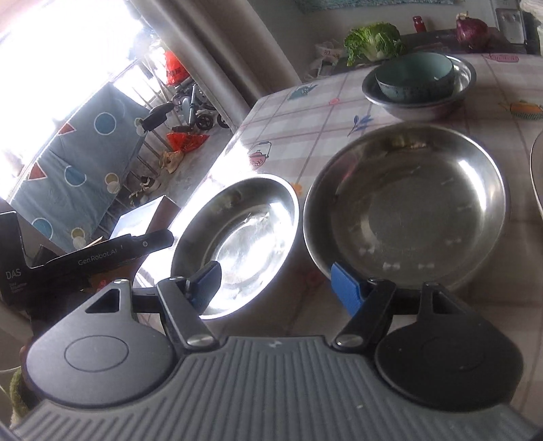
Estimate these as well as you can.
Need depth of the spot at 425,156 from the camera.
24 centimetres
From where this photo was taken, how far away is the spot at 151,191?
210 centimetres
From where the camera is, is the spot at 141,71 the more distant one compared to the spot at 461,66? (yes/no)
yes
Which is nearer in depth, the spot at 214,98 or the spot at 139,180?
the spot at 214,98
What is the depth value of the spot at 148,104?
219 centimetres
